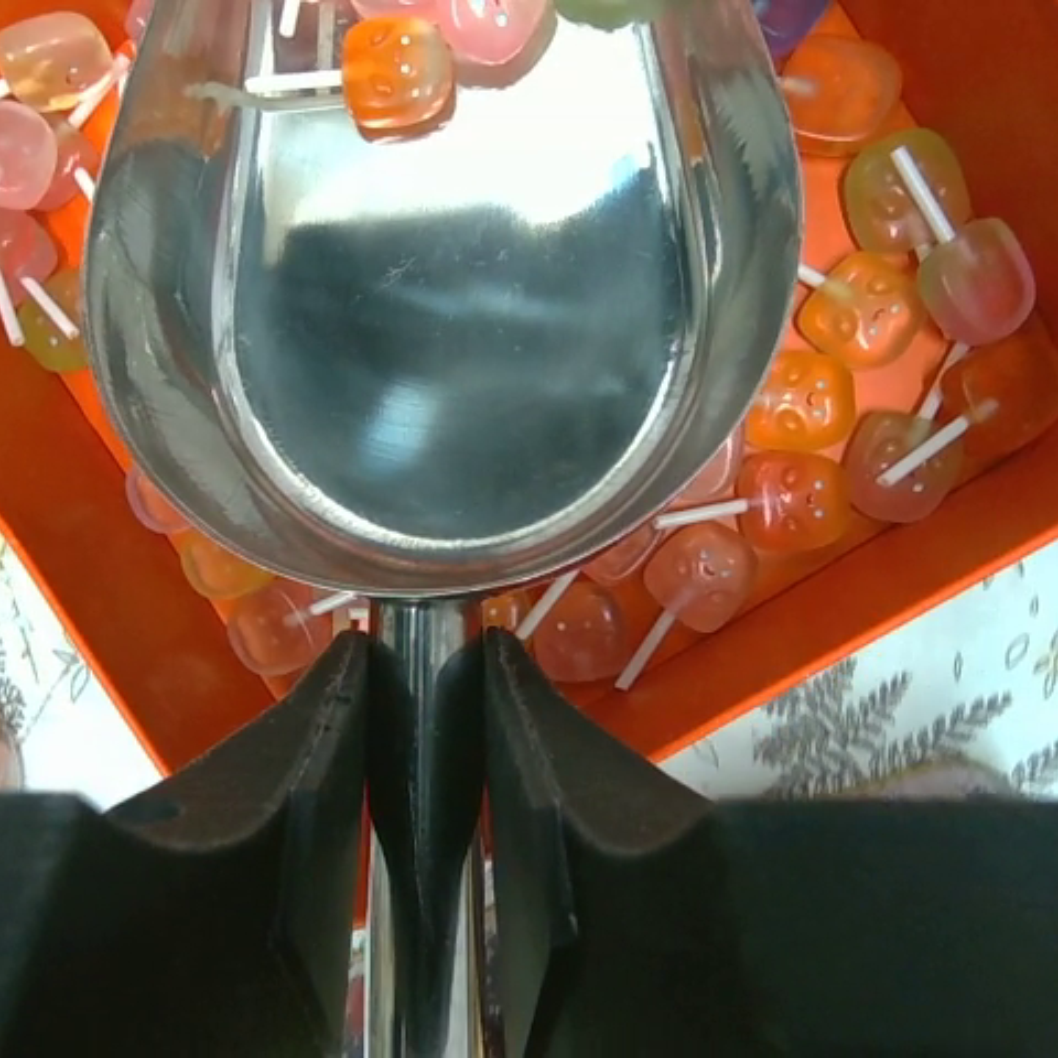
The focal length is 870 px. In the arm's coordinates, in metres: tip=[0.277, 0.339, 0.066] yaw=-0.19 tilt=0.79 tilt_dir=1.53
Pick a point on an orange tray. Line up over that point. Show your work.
Orange tray: pixel (1037, 109)
Where the gripper would land: (429, 650)
Error right in the image ≈ 0.098 m
Error up in the image ≈ 0.090 m
Image right, in the arm's axes = (cos(yaw), sin(yaw)) = (cos(-0.19), sin(-0.19)) = (0.982, -0.189)
Image up, in the arm's axes = (-sin(yaw), cos(yaw)) = (0.189, 0.982)
Move = error right × image right + error up × image up = 0.098 × (0.982, -0.189) + 0.090 × (0.189, 0.982) = (0.113, 0.070) m
New position = tip + move = (0.277, 0.339) + (0.113, 0.070) = (0.390, 0.409) m
Distance to move = √(0.113² + 0.070²) = 0.133 m
Lined up before the move (within 0.02 m)? 0.133 ≥ 0.02, so no
